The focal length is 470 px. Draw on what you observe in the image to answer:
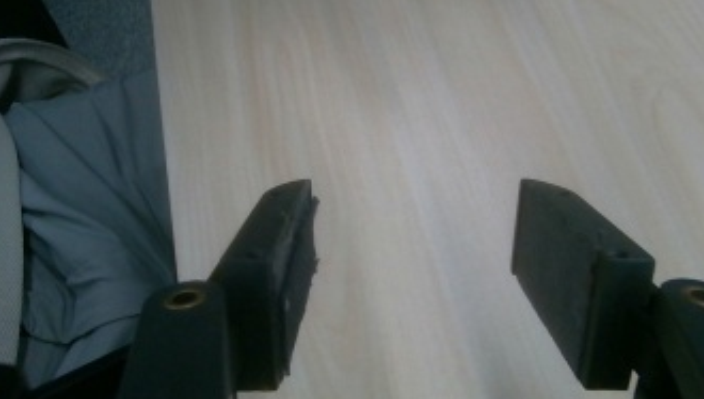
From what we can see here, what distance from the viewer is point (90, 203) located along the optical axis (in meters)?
0.263

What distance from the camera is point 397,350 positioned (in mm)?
193

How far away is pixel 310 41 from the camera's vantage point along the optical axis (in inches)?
9.91

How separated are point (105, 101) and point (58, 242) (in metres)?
0.104

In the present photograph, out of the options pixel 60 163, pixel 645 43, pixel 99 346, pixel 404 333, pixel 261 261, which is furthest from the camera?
pixel 60 163

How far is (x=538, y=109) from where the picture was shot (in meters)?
0.235

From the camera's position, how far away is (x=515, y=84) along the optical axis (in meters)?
0.241

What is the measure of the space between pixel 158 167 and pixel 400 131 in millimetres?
151

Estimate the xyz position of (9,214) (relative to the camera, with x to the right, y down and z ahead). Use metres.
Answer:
(-0.173, 0.007, 0.241)

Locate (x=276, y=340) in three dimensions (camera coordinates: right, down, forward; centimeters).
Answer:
(-1.2, 2.2, 7.4)

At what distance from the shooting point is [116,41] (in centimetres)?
94.4

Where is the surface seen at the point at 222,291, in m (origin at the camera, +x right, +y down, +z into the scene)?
(-0.019, 0.013, 0.069)

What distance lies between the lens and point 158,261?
257 mm

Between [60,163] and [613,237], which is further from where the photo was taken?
[60,163]

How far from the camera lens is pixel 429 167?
0.223 meters

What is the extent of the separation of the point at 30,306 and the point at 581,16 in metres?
0.331

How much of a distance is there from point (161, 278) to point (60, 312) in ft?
0.158

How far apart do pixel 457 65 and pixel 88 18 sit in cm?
99.0

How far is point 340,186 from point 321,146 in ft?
0.078

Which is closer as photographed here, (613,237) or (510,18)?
(613,237)

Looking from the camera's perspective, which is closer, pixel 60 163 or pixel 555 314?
pixel 555 314

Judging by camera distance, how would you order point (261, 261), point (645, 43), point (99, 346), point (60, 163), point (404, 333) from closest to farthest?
point (261, 261)
point (404, 333)
point (99, 346)
point (645, 43)
point (60, 163)

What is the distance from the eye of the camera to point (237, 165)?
225mm
